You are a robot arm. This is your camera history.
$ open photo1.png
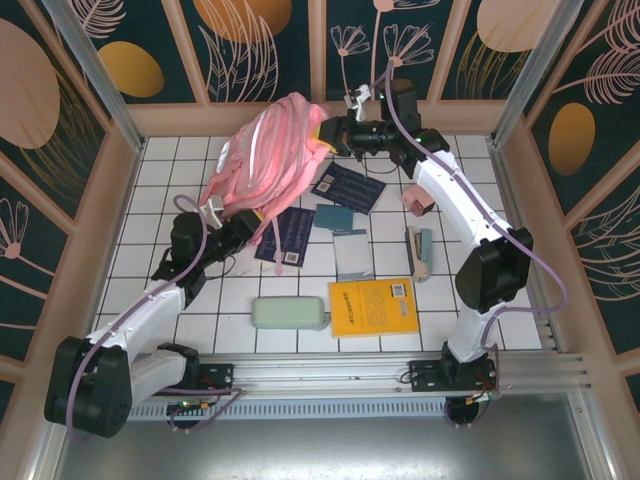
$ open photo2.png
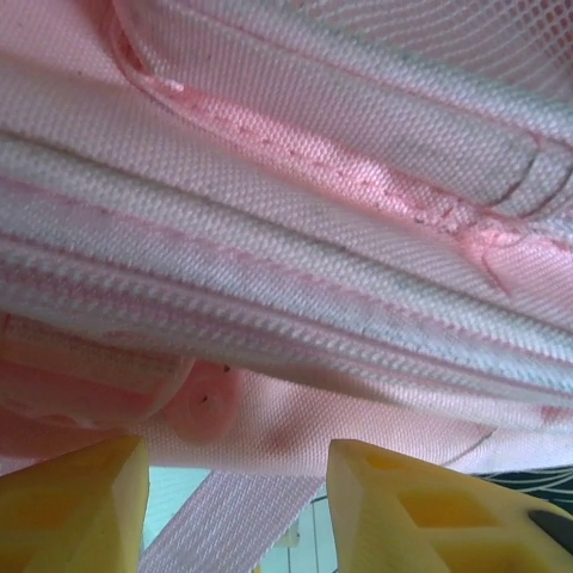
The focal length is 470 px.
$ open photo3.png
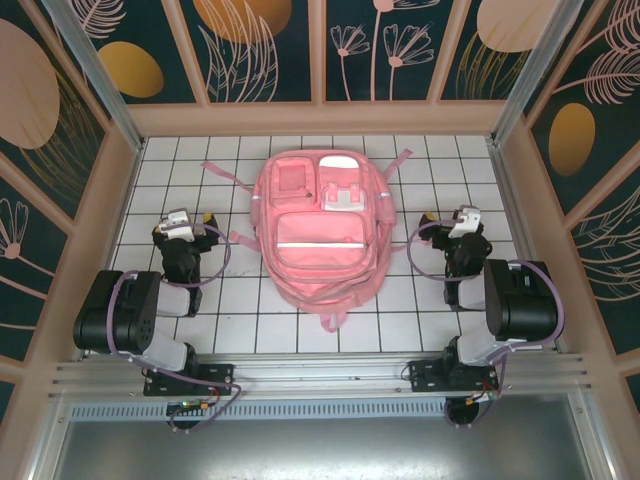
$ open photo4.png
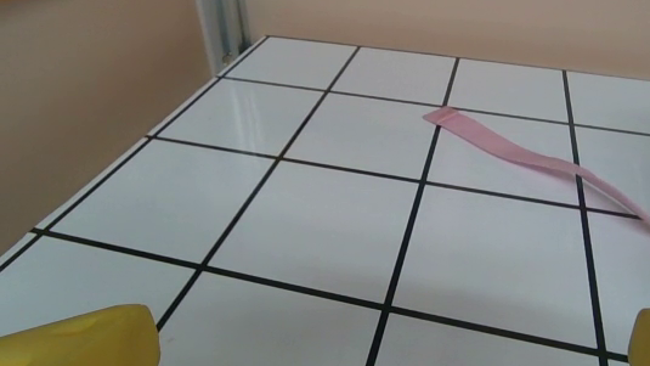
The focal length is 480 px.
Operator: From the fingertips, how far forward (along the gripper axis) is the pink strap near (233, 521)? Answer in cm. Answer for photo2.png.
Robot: The pink strap near (233, 521) is 1.5 cm ahead.
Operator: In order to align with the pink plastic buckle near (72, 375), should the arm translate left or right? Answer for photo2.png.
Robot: I'm going with left.
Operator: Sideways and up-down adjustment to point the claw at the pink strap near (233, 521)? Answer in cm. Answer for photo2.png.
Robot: Adjust 0.1 cm left and 3.7 cm down.
